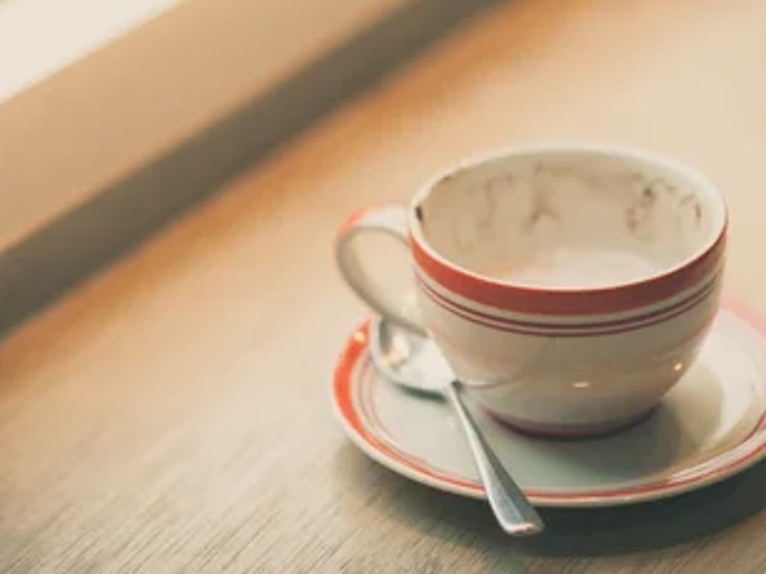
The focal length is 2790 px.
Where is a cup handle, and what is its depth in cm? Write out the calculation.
Location: (363, 278)
Edge pixels: (360, 210), (395, 323)
Apparent span = √((395 - 360)² + (323 - 210)²) = 118 px
Actual span ≈ 3.8 cm
Distance from the camera = focal length · actual span / apparent span = 2790 · 3.8 / 118 = 89.8 cm
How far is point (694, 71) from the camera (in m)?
1.120
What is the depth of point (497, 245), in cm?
90.0
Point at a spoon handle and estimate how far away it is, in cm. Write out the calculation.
Location: (495, 475)
Edge pixels: (447, 388), (527, 535)
Apparent span = √((527 - 447)² + (535 - 388)²) = 167 px
Actual span ≈ 5.0 cm
Distance from the camera = focal length · actual span / apparent span = 2790 · 5.0 / 167 = 83.5 cm
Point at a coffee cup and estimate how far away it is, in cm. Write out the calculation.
Location: (555, 280)
Edge pixels: (340, 260), (719, 290)
Apparent span = √((719 - 340)² + (290 - 260)²) = 380 px
Actual span ≈ 11.7 cm
Distance from the camera = focal length · actual span / apparent span = 2790 · 11.7 / 380 = 85.9 cm
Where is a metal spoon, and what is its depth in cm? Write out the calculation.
Location: (442, 383)
Edge pixels: (380, 318), (535, 532)
Apparent span = √((535 - 380)² + (532 - 318)²) = 264 px
Actual span ≈ 8.5 cm
Distance from the camera = focal length · actual span / apparent span = 2790 · 8.5 / 264 = 89.8 cm
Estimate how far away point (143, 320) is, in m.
0.994
